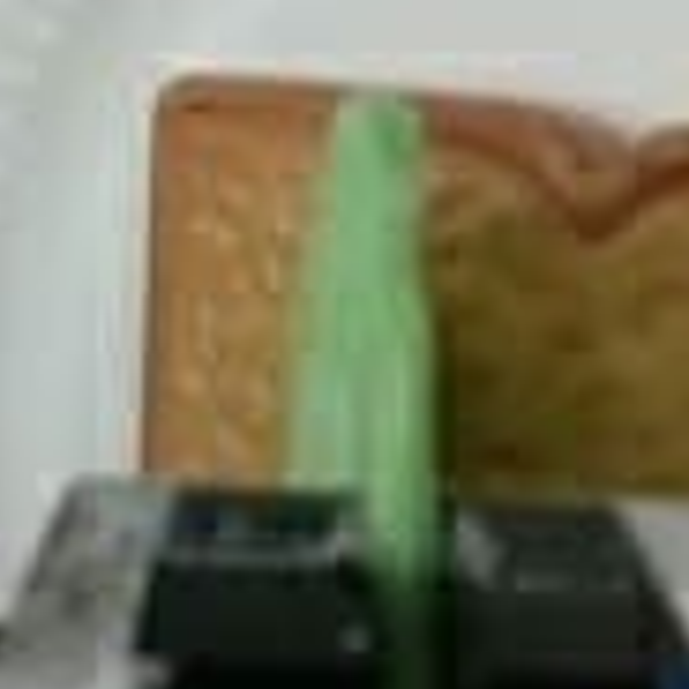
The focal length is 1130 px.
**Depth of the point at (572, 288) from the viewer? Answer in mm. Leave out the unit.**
103

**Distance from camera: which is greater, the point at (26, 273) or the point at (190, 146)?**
point at (26, 273)

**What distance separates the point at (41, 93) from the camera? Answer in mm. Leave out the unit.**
152

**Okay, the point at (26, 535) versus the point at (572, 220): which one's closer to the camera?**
point at (572, 220)

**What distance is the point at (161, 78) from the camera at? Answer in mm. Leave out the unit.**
145

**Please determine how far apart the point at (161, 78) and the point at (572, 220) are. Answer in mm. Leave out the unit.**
64

